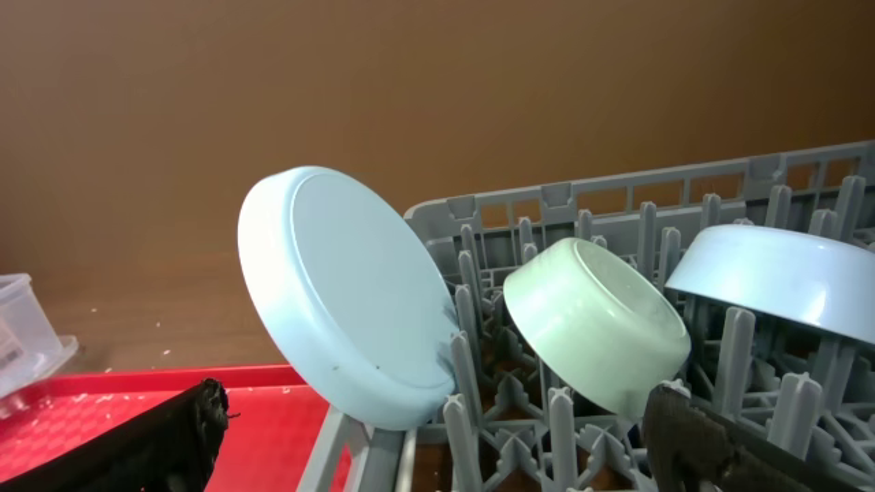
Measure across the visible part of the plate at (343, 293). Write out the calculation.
Real span ≈ 16.3 cm
Opposite edges: (262, 179), (437, 412)
Span in pixels = sqrt((437 - 262)^2 + (412 - 179)^2) = 291 px
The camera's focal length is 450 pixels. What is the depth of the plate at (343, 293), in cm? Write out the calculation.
Depth = focal length * real span / span in pixels = 450 * 16.3 / 291 = 25.2 cm
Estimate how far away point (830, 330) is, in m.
0.23
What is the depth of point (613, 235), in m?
0.43
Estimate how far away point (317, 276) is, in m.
0.22
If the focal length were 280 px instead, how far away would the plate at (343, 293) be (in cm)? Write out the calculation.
Depth = focal length * real span / span in pixels = 280 * 16.3 / 291 = 15.7 cm
